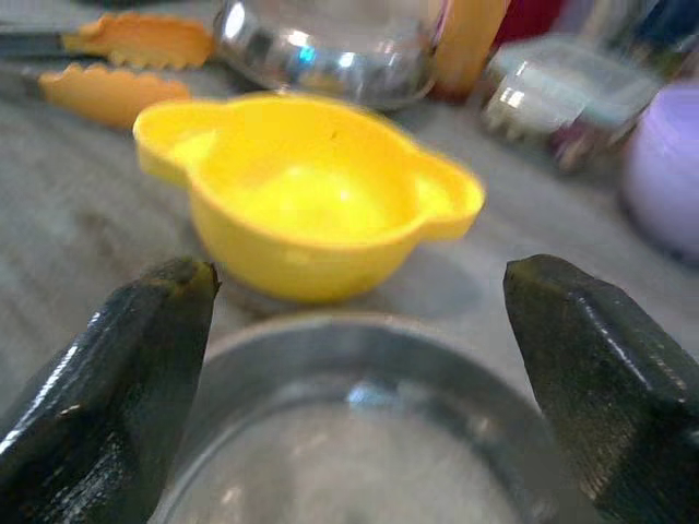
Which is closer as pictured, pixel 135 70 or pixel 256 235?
pixel 256 235

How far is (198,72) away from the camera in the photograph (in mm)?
319

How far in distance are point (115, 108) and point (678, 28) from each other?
0.506m

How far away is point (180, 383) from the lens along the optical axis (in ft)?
0.257

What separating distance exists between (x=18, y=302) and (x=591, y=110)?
34.3cm

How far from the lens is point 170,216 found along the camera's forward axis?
8.51 inches

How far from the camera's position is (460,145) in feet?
1.083

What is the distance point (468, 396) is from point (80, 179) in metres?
0.208

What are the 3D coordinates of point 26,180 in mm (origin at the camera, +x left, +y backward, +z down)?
(156, -213, -36)

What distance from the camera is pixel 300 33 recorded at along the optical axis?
0.293m

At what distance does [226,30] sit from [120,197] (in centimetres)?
16.1

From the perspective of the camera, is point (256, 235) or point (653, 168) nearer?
point (256, 235)

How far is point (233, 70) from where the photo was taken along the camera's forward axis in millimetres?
332

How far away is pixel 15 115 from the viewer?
9.59 inches

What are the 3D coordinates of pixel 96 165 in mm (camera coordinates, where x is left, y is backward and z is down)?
(132, -230, -47)

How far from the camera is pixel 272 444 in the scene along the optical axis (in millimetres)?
149

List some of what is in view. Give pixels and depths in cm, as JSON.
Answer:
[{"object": "plate", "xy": [351, 436], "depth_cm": 15.6}, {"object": "yellow bowl", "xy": [310, 213], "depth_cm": 21.5}]

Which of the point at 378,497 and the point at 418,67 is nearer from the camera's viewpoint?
the point at 378,497
